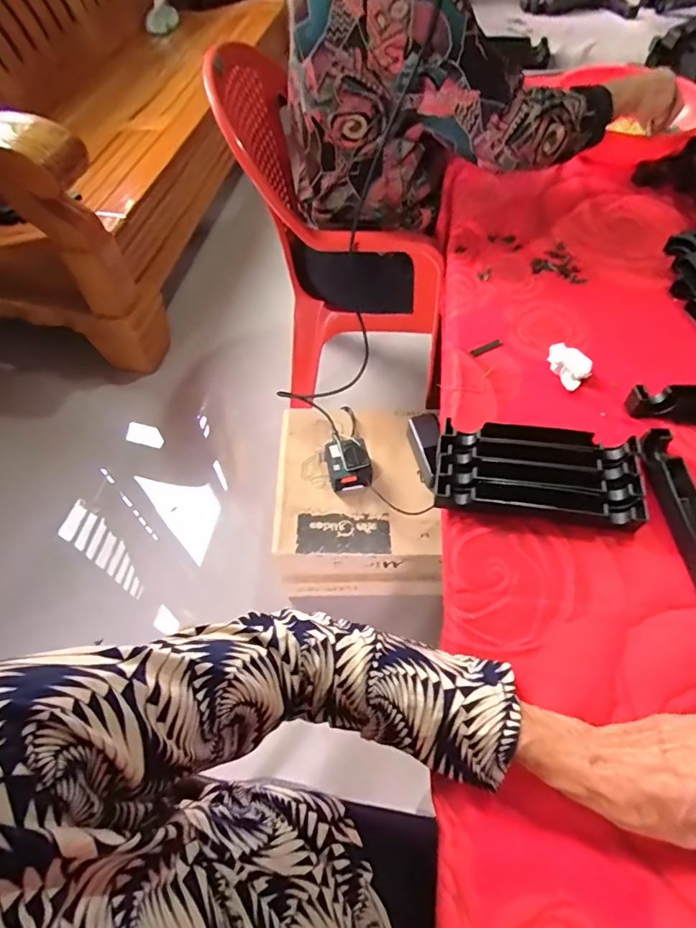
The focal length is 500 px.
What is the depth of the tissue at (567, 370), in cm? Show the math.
Edge pixels: (550, 346), (584, 380)
True size: about 5.7 cm
Apparent size = sqrt((584 - 550)^2 + (380 - 346)^2) = 48 px
Depth = focal length * true size / apparent size = 500 * 5.7 / 48 = 59.4 cm
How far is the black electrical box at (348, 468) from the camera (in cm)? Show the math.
Edge pixels: (340, 438), (353, 489)
True size: about 9.3 cm
Apparent size = sqrt((353 - 340)^2 + (489 - 438)^2) = 53 px
Depth = focal length * true size / apparent size = 500 * 9.3 / 53 = 87.7 cm
